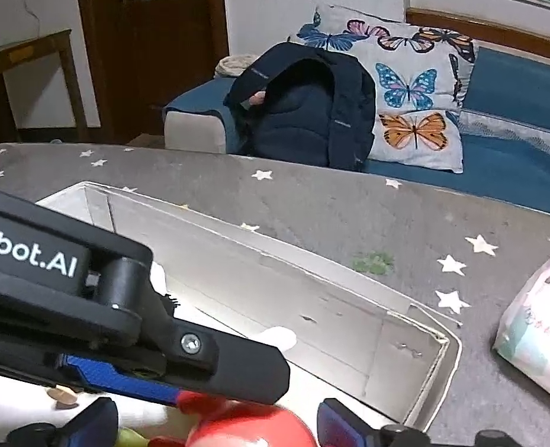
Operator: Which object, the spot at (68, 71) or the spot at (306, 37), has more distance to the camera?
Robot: the spot at (68, 71)
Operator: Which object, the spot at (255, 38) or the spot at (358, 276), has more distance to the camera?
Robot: the spot at (255, 38)
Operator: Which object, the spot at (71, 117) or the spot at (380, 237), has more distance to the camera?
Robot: the spot at (71, 117)
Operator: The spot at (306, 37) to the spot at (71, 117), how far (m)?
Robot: about 1.66 m
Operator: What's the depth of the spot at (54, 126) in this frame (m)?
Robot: about 2.58 m
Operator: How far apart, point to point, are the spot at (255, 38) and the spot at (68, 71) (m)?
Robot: about 1.17 m
